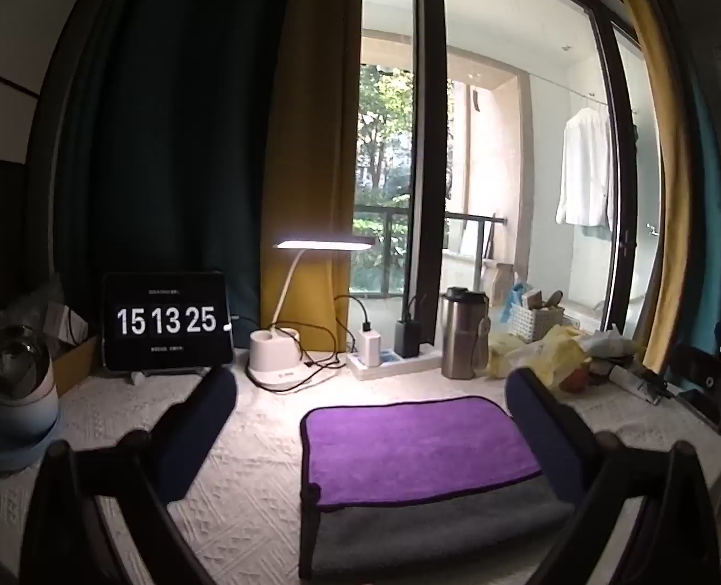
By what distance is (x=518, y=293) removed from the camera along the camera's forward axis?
0.664 m

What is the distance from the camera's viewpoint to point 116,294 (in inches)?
18.37

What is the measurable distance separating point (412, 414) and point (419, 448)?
3.35 inches

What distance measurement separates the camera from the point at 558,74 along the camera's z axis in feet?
5.758

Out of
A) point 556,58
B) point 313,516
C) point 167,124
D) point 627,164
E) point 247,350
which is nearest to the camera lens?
point 313,516

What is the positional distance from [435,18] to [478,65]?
67.31 inches

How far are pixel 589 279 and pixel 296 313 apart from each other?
243.9 centimetres

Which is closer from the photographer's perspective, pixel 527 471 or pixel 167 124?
pixel 527 471

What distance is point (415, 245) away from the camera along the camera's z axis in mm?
768

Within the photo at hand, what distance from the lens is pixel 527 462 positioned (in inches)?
12.70

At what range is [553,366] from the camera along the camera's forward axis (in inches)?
18.01

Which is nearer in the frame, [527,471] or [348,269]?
[527,471]

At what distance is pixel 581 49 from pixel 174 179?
2.876 meters

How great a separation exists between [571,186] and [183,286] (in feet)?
6.979

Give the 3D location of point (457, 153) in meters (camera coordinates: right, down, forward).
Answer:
(0.908, -1.291, 2.741)

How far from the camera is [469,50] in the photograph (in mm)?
1749

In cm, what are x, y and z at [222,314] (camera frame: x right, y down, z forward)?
(-25.7, 4.3, 56.8)

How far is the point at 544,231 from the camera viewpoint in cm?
228.9

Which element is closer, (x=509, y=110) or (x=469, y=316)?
(x=469, y=316)

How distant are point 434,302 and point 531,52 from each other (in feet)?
7.832

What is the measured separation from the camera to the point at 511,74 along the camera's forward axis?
6.339ft

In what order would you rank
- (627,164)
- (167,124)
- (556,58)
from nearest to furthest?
(167,124) < (627,164) < (556,58)

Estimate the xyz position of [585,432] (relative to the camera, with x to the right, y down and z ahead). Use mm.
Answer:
(63, 41, 69)
